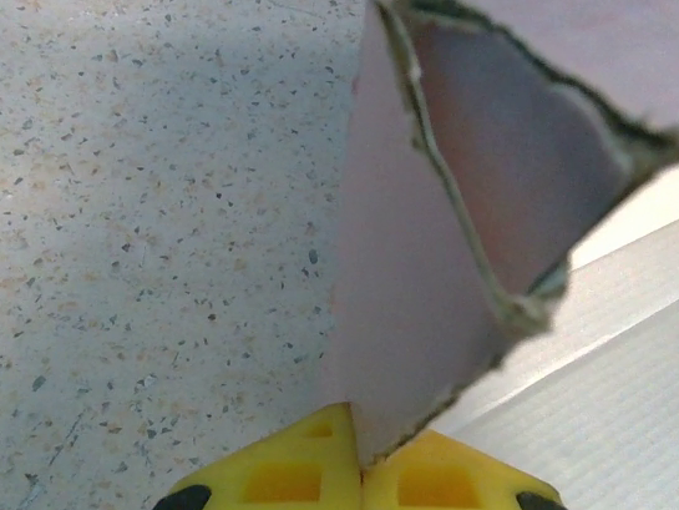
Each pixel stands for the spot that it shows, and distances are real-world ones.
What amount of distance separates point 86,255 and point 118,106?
0.198 ft

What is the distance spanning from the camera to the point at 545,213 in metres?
0.048

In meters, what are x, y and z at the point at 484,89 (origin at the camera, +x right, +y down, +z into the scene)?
(0.016, -0.018, 0.053)

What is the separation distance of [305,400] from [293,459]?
3.59 inches

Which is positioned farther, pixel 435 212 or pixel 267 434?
pixel 267 434

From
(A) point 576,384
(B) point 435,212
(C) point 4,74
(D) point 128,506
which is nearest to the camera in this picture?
(B) point 435,212

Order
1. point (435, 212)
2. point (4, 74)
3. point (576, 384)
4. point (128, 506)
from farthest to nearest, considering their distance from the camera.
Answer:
point (4, 74) → point (576, 384) → point (128, 506) → point (435, 212)

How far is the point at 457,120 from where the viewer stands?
55 mm

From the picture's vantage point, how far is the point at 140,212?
0.568 ft

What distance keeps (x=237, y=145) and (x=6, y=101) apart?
0.274 ft

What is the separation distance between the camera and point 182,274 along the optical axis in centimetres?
16.8

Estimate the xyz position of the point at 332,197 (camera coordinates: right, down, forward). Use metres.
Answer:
(-0.003, -0.022, 0.187)

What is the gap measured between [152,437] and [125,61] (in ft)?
0.466

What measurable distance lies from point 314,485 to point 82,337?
116 millimetres

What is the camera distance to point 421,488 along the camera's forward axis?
2.77 inches

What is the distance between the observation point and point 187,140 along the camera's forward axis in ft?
0.612

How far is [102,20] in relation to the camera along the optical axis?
0.199 m

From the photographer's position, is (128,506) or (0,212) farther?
(0,212)

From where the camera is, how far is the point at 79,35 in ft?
0.639

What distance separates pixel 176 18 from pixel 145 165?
0.071 m

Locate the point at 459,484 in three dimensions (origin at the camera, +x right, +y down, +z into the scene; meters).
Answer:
(0.017, 0.033, 0.069)

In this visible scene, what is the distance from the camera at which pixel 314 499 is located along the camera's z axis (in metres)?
0.071

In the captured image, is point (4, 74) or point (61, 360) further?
point (4, 74)
